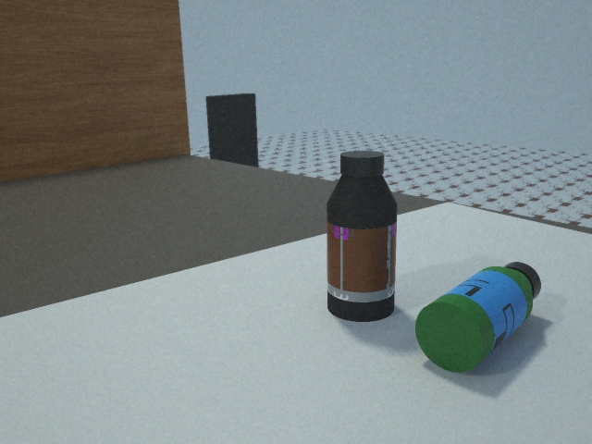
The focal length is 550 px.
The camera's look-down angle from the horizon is 16 degrees.
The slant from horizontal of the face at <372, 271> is 90 degrees.
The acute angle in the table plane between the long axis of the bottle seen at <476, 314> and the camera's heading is 43 degrees.
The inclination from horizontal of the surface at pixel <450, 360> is 90 degrees.
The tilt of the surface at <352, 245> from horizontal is 90 degrees.
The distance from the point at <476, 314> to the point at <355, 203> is 10.5 centimeters.
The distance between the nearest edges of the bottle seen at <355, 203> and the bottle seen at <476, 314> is 4.3 centimeters.
